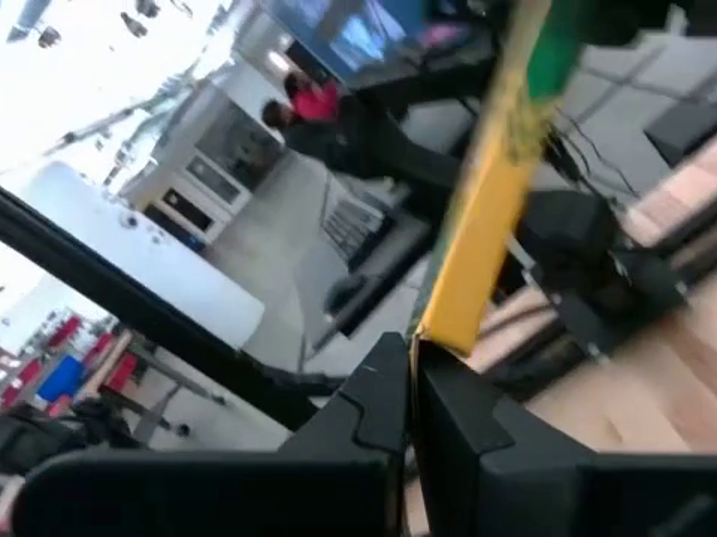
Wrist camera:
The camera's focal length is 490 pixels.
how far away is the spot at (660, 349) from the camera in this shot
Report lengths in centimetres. I'd say 48.9 centimeters.
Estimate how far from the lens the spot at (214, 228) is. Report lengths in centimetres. Its depth is about 488.5 centimeters.
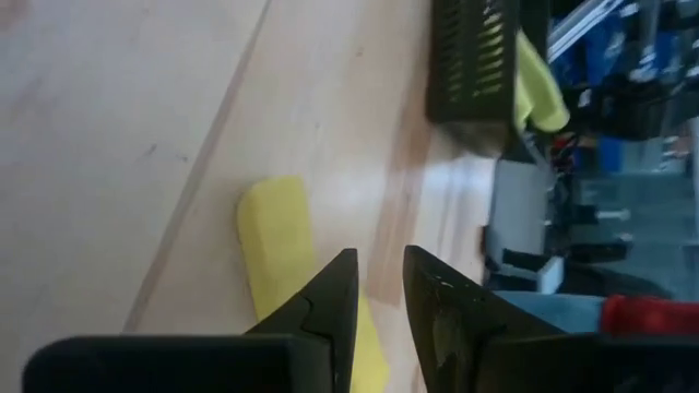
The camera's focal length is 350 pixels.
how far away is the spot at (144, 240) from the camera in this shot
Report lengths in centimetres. I'd say 8.3 centimeters.
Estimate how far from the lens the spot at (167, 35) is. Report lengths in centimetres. Its depth is about 8.7 centimeters.
